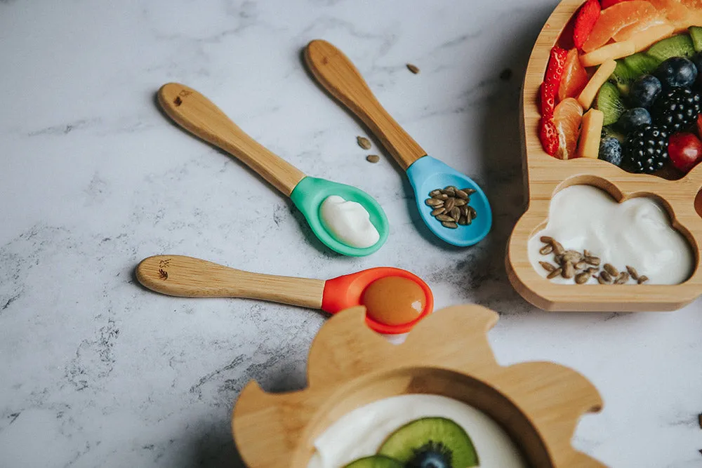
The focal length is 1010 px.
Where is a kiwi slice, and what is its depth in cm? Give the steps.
Pixel: (672, 48)
Edge pixels: (646, 52), (693, 45)
Apparent size = √((693 - 646)² + (52 - 45)²) = 48 px
Real size ≈ 2.3 cm
Depth = focal length · real size / apparent size = 1010 · 2.3 / 48 = 48.4 cm
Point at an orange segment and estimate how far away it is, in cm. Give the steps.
Pixel: (567, 126)
Edge pixels: (566, 158), (568, 97)
Apparent size = √((568 - 566)² + (158 - 97)²) = 61 px
Real size ≈ 2.9 cm
Depth = focal length · real size / apparent size = 1010 · 2.9 / 61 = 48.0 cm
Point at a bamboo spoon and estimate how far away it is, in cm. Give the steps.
Pixel: (271, 287)
Edge pixels: (136, 272), (433, 304)
Apparent size = √((433 - 136)² + (304 - 272)²) = 299 px
Real size ≈ 13.5 cm
Depth = focal length · real size / apparent size = 1010 · 13.5 / 299 = 45.6 cm
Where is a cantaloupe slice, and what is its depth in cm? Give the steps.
Pixel: (607, 53)
Edge pixels: (580, 62), (633, 45)
Apparent size = √((633 - 580)² + (62 - 45)²) = 56 px
Real size ≈ 2.7 cm
Depth = focal length · real size / apparent size = 1010 · 2.7 / 56 = 48.7 cm
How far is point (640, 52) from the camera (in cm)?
49.2
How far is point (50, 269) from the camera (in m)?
0.468
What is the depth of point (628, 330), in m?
0.463
